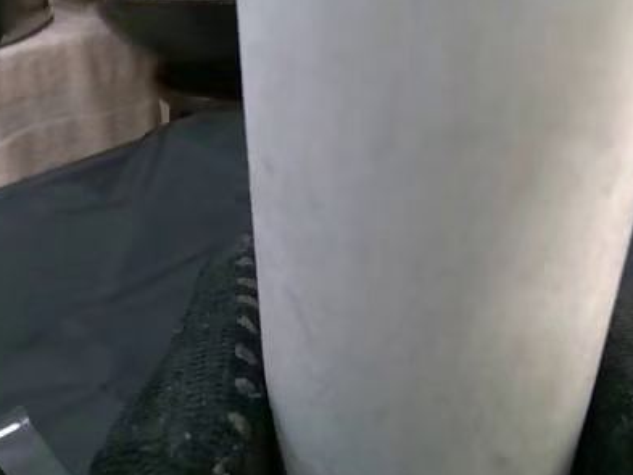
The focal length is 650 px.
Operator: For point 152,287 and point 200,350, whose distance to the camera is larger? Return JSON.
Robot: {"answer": "point 152,287"}
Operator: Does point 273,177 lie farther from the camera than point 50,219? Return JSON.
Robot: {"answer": false}
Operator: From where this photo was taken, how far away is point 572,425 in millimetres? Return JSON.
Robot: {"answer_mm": 62}
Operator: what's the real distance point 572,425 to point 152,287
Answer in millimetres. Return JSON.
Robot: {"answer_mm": 343}
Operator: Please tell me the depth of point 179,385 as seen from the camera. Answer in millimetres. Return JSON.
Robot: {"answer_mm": 63}
